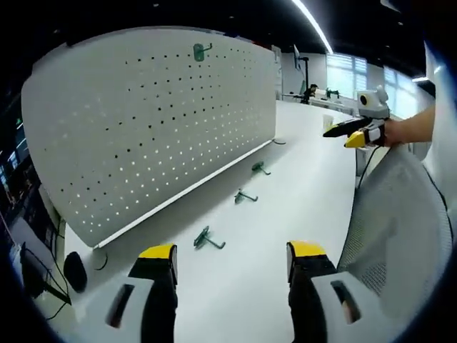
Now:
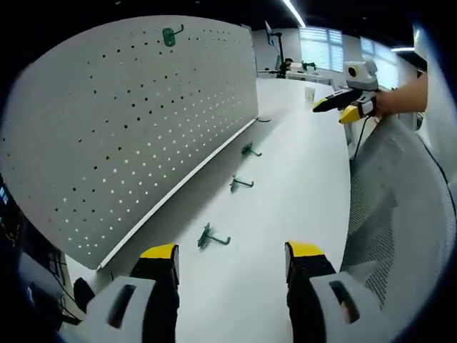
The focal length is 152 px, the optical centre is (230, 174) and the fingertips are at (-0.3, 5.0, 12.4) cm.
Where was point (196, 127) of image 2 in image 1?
[213, 139]
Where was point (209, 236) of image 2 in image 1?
[206, 238]
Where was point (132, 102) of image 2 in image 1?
[158, 106]
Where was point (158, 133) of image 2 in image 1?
[177, 138]
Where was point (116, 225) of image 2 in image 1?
[123, 212]
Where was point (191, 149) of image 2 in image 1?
[205, 158]
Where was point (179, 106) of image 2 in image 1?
[200, 117]
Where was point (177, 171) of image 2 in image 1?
[189, 176]
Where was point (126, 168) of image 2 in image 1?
[143, 163]
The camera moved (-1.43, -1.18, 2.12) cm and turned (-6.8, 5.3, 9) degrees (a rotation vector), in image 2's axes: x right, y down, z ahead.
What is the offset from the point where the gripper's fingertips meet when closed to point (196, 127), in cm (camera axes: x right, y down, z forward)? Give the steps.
Match in image 1: (213, 139)
Lens distortion: small
Corrected for the turn = (213, 139) rotated by (6.8, -5.3, -9) degrees = (191, 123)
Shift in x = 191 − 196 = -5 px, too small to triangulate
Estimated depth ≈ 32.4 cm
Right of the camera ≈ -7.8 cm
Down from the camera ≈ -10.6 cm
Offset = (right, down, depth) − fingertips = (-7.8, -10.6, 32.4) − (-0.3, 5.0, 12.4) = (-7.5, -15.6, 20.0) cm
Between the fingers? no
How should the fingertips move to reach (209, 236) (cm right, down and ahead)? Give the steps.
Match in image 1: (206, 238)
Lens distortion: too large to triangulate
Estimated depth ≈ 22.7 cm
Right of the camera ≈ -3.4 cm
Down from the camera ≈ 10.0 cm
Offset = (right, down, depth) − fingertips = (-3.4, 10.0, 22.7) − (-0.3, 5.0, 12.4) = (-3.1, 5.0, 10.3) cm
Between the fingers? no
